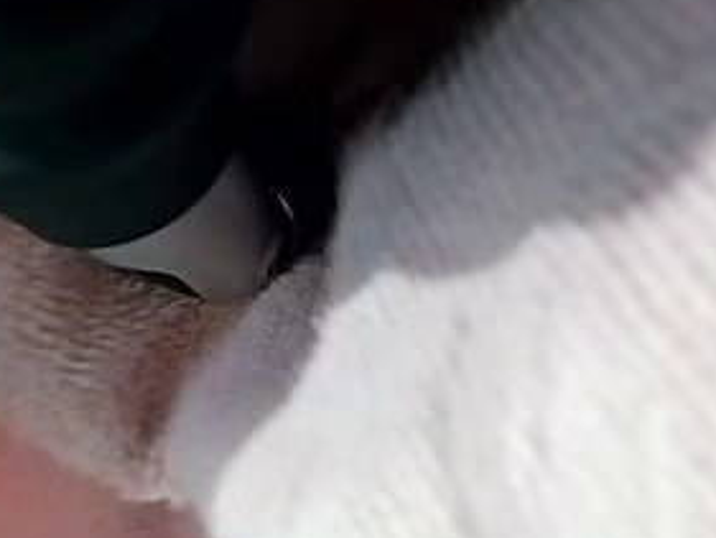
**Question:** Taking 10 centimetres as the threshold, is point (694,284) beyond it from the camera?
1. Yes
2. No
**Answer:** 2

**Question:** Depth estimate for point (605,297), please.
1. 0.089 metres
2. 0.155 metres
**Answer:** 1

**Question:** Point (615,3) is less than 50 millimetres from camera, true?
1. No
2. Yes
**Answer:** 1

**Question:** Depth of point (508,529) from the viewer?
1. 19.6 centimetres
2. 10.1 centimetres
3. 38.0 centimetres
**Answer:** 2

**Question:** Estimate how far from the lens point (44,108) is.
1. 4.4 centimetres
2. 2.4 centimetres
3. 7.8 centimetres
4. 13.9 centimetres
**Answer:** 3

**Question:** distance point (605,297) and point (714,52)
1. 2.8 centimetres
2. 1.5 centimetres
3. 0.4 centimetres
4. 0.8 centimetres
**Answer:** 1

